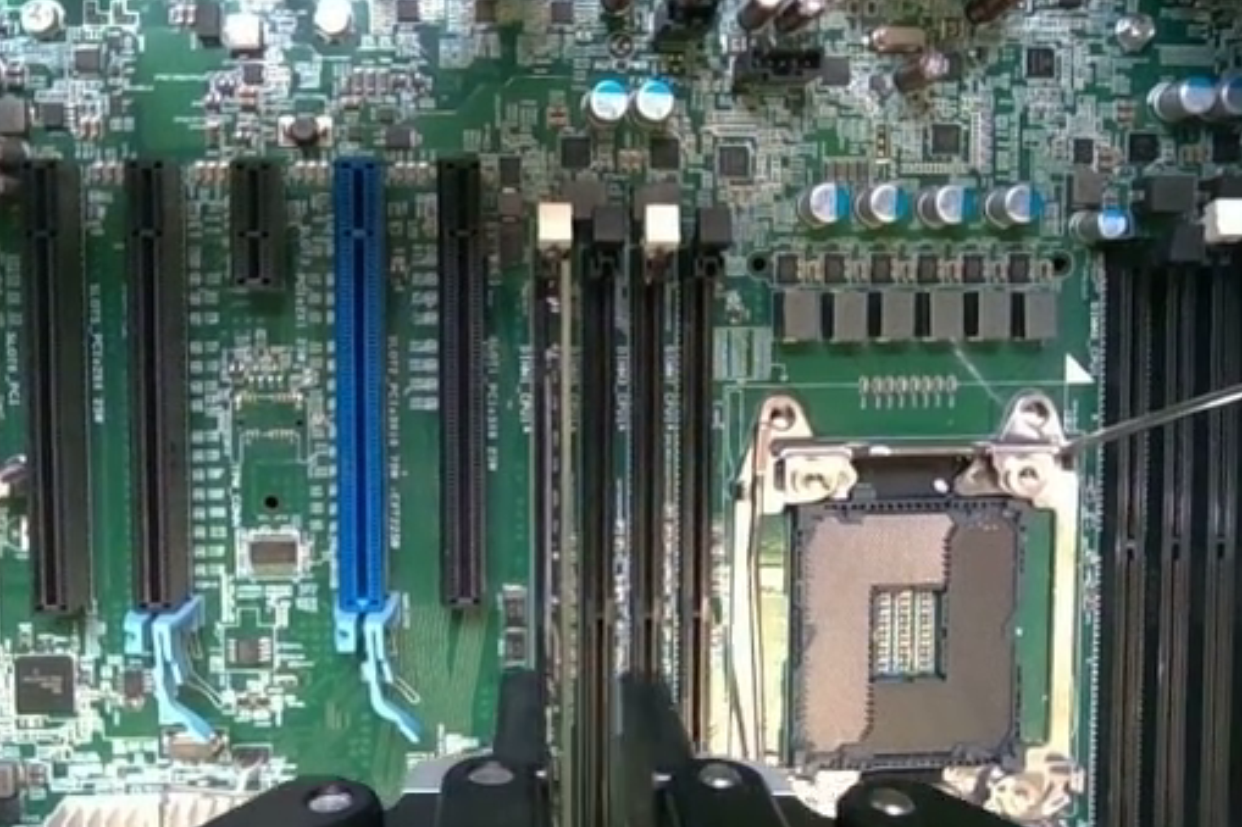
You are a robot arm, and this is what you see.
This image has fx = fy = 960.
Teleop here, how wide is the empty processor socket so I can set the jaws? 4.9 cm
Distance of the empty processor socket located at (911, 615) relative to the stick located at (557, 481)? Around 8.4 cm, point to point.
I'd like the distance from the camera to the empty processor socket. About 20.7 cm.
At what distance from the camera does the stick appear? 19.9 cm or so.
